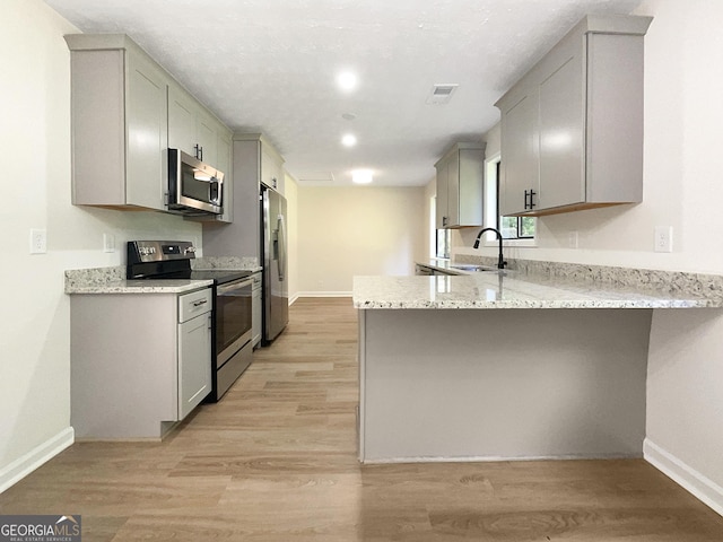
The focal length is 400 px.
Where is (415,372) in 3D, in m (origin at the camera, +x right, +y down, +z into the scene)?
(0.27, 0.50, 1.99)

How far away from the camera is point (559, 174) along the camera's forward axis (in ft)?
7.63

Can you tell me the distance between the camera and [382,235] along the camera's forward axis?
8.44m

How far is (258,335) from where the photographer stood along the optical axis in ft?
13.8

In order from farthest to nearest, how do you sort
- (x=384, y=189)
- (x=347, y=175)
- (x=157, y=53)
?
1. (x=384, y=189)
2. (x=347, y=175)
3. (x=157, y=53)

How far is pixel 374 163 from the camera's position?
19.6 feet

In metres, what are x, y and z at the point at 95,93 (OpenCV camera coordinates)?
(-1.50, -1.00, 2.25)

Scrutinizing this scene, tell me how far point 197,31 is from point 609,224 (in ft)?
8.60

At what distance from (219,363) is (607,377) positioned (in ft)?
7.99

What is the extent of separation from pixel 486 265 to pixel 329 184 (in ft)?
14.4

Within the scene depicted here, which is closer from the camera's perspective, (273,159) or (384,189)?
(273,159)

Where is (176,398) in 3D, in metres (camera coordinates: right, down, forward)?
(-1.06, 0.73, 2.29)

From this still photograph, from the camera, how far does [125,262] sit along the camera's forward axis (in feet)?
9.08

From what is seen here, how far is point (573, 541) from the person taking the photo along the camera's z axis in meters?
1.50

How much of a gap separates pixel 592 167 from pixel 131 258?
9.54ft

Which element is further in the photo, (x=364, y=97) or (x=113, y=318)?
(x=364, y=97)

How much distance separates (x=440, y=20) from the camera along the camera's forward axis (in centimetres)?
218

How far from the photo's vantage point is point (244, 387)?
10.3ft

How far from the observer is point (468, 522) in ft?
5.26

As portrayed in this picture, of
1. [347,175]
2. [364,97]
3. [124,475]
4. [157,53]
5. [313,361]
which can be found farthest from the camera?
[347,175]

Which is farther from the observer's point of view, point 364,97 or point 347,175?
point 347,175

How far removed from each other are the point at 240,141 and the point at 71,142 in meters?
2.10

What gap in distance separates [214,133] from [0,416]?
8.78 ft
